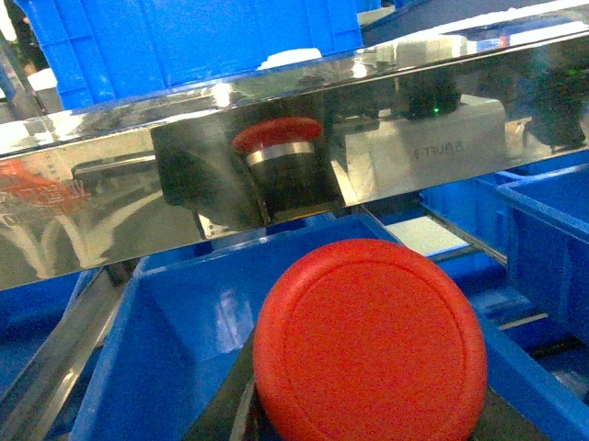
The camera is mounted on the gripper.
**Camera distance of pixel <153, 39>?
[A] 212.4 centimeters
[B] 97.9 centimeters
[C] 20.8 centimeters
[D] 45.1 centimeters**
[D] 45.1 centimeters

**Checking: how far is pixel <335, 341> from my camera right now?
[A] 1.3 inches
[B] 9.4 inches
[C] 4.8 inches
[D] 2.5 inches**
[D] 2.5 inches

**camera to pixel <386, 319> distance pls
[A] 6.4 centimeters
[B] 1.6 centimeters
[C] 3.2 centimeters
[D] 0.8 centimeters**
[A] 6.4 centimeters

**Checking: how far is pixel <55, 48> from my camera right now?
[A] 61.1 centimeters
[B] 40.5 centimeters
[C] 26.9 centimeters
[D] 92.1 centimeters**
[B] 40.5 centimeters

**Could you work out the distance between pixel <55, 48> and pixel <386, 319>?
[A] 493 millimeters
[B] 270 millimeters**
[A] 493 millimeters

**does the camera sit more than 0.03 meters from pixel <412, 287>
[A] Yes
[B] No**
[A] Yes

